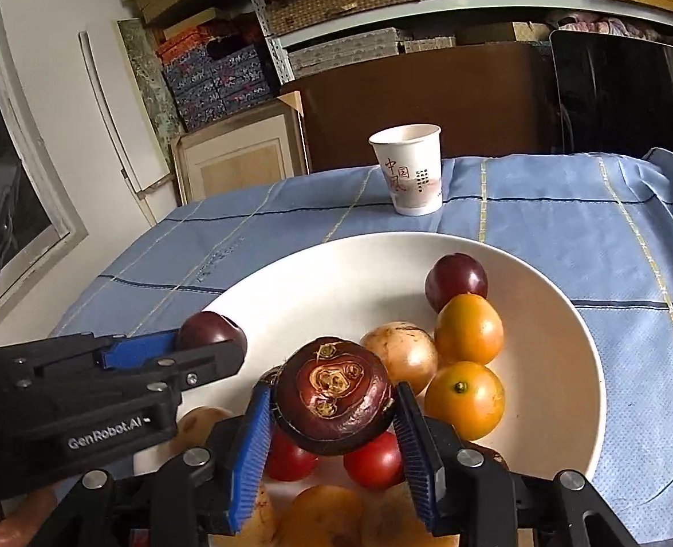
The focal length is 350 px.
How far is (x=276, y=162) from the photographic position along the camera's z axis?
1.260 meters

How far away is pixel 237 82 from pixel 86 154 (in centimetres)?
69.1

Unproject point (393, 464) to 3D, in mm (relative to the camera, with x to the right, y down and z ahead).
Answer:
(24, 79, 130)

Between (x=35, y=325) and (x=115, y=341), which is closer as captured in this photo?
(x=115, y=341)

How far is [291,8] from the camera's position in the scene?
972 millimetres

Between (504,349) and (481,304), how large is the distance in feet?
0.128

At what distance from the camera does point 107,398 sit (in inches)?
3.48

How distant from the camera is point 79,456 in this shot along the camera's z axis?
73 millimetres

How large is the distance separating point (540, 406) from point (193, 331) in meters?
0.184

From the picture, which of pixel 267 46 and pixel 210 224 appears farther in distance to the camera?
pixel 267 46

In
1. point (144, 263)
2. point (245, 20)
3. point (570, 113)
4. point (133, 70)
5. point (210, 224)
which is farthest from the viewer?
point (245, 20)

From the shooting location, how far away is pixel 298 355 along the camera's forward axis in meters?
0.120

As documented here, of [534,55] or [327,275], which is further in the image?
[534,55]

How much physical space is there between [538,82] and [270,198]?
0.921 m

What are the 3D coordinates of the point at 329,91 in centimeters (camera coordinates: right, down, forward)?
(-2.4, -64.3, 113.1)

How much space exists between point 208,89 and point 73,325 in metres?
1.329

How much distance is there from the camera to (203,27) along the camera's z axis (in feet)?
4.056

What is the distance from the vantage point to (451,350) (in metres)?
0.169

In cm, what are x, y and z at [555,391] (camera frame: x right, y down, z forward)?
(10.9, 5.6, 14.3)

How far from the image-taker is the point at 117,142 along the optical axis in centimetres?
121.6

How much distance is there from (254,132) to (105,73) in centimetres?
75.9

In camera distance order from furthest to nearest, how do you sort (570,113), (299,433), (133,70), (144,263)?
1. (133,70)
2. (570,113)
3. (144,263)
4. (299,433)

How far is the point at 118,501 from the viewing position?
5.7 centimetres
